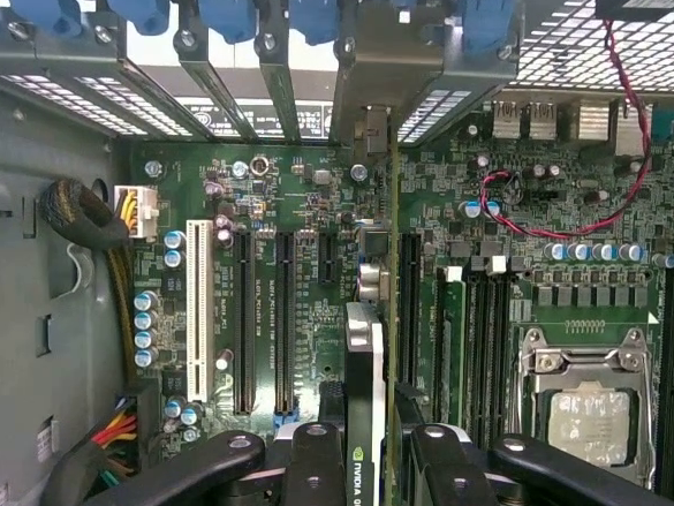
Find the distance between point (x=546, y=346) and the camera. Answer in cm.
23.2

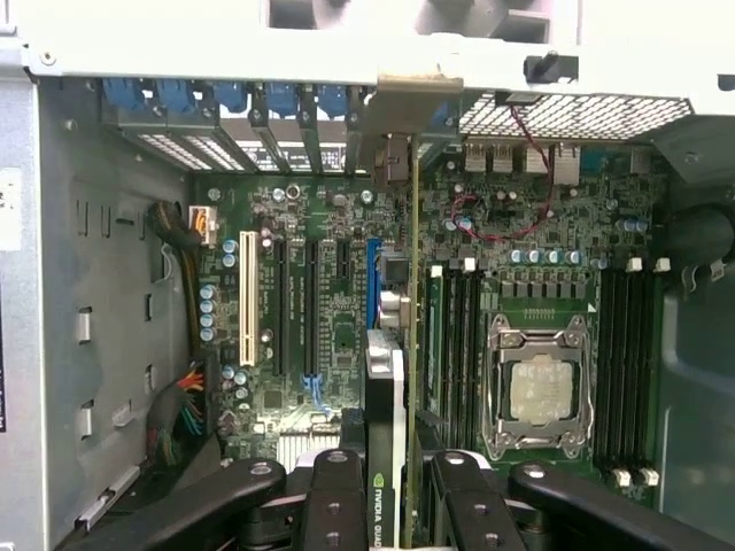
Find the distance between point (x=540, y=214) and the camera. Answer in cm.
30.8

